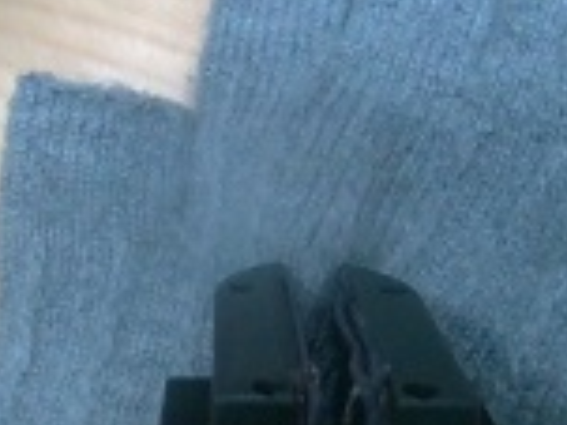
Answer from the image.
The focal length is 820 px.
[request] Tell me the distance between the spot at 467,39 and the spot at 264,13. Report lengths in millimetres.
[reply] 29 millimetres
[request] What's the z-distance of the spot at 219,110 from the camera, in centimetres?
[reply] 11.5 centimetres
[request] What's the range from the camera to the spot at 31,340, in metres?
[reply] 0.115 metres
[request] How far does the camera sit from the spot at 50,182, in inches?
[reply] 4.6 inches
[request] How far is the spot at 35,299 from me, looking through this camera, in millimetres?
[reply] 115 millimetres
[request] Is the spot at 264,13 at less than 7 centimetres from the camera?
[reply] No
